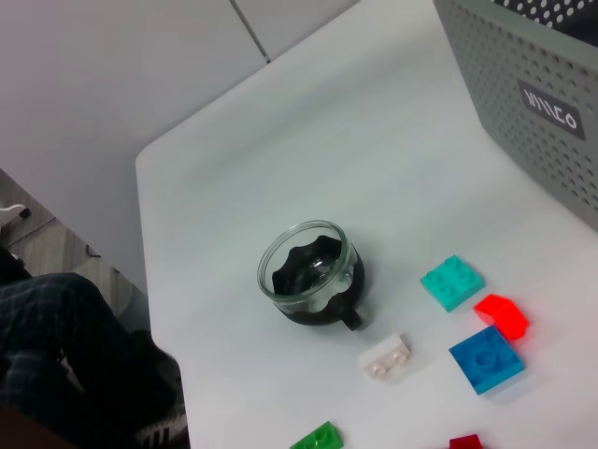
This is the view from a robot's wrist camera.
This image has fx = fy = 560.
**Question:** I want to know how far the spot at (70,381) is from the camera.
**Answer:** Close to 130.4 cm.

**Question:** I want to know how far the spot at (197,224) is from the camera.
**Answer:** Close to 61.6 cm.

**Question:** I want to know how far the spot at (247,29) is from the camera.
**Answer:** Close to 76.4 cm.

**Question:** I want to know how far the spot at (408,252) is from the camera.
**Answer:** Close to 44.1 cm.

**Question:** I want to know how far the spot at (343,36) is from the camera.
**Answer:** Close to 73.7 cm.

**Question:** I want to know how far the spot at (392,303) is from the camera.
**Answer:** Close to 41.7 cm.

